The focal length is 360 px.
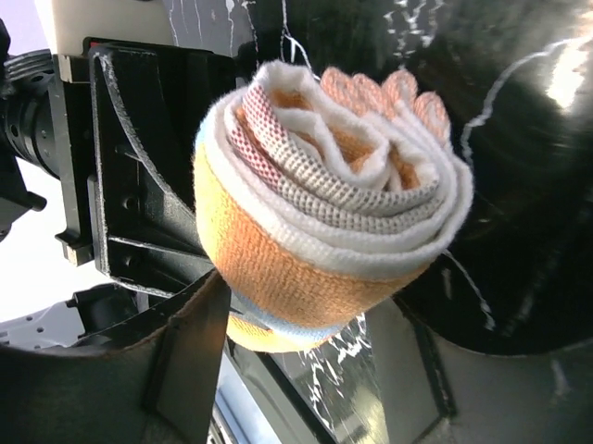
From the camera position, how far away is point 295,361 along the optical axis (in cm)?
27.5

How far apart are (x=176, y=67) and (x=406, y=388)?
15.4 cm

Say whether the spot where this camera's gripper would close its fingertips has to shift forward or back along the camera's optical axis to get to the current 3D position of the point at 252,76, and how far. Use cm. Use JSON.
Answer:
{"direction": "forward", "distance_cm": 2.2}

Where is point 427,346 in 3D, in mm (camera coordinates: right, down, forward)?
(26, 25, 74)

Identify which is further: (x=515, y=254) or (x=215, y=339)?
(x=215, y=339)

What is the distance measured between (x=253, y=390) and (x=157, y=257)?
12.67 inches

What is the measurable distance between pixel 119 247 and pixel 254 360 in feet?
0.828

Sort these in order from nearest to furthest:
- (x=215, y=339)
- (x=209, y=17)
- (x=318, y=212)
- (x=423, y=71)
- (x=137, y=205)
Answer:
(x=318, y=212) → (x=423, y=71) → (x=215, y=339) → (x=137, y=205) → (x=209, y=17)

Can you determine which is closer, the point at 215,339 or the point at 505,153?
the point at 505,153

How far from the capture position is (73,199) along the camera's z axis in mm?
157

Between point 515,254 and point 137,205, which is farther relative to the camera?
point 137,205

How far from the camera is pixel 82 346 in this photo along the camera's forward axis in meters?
0.069

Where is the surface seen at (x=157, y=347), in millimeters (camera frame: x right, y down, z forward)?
(-29, 24, 72)

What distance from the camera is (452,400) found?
0.064 metres

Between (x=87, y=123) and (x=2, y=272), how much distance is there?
0.642m

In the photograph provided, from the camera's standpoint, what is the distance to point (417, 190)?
80mm

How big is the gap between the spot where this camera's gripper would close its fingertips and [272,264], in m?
0.067

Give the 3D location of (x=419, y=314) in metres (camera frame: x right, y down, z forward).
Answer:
(0.031, 0.023, 0.094)

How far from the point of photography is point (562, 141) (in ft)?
0.248

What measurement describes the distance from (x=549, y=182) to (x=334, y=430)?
241mm

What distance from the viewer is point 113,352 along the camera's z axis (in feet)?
0.201

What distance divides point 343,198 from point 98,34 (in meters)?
0.134

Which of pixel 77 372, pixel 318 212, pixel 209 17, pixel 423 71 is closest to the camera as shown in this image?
pixel 77 372

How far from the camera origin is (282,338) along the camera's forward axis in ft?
0.452

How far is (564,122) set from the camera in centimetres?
7.4

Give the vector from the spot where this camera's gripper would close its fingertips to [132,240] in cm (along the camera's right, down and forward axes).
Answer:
(-7.2, -1.3, 0.9)

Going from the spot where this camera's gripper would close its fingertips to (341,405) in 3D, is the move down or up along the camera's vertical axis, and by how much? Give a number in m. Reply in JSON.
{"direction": "down", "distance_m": 0.096}
